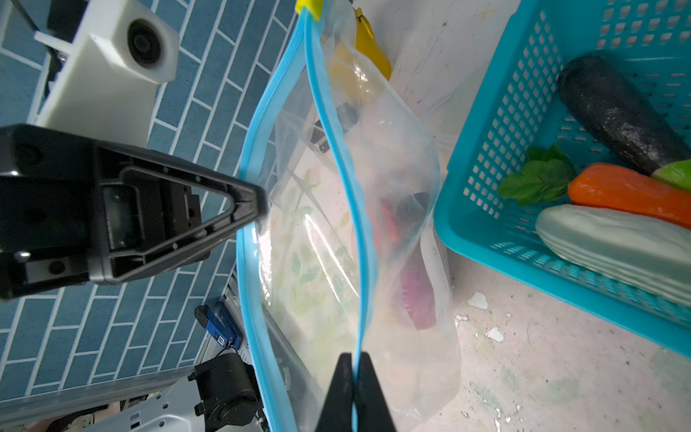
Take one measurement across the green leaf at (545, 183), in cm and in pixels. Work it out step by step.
Actual span ≈ 5.0 cm
Opposite edges: (523, 166), (562, 196)
Span in pixels = √((562 − 523)² + (196 − 166)²) = 49 px
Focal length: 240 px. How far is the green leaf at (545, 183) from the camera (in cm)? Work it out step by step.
Distance = focal length × actual span ÷ span in pixels = 240 × 5.0 ÷ 49 = 24.5 cm
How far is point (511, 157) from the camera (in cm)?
25.4
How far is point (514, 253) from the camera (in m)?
0.205
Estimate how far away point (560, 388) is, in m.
0.228
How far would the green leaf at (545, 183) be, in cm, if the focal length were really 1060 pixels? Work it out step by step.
Distance = focal length × actual span ÷ span in pixels = 1060 × 5.0 ÷ 49 = 108.2 cm
